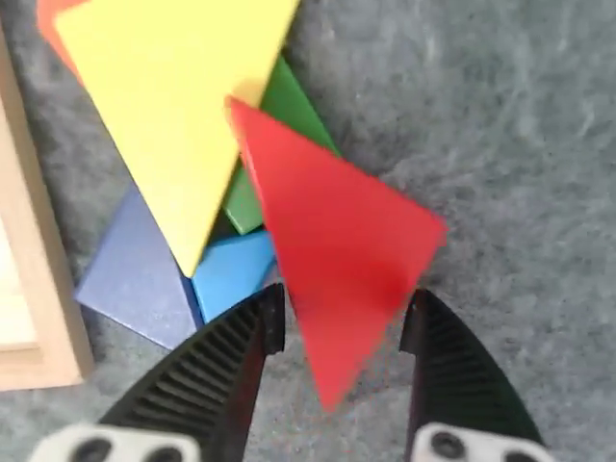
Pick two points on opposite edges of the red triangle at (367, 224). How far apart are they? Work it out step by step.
Actual size ~ 3.9 cm
Endpoints: (276, 254), (421, 207)
Size in the image = sqrt((421 - 276)**2 + (254 - 207)**2) = 152 px
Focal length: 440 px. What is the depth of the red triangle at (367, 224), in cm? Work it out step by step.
Depth = focal length * actual size / size in the image = 440 * 3.9 / 152 = 11.3 cm
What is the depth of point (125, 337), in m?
0.146
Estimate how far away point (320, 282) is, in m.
0.117
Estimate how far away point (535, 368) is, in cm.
14.5
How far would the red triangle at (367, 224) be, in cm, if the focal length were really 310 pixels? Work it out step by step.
Depth = focal length * actual size / size in the image = 310 * 3.9 / 152 = 8.0 cm
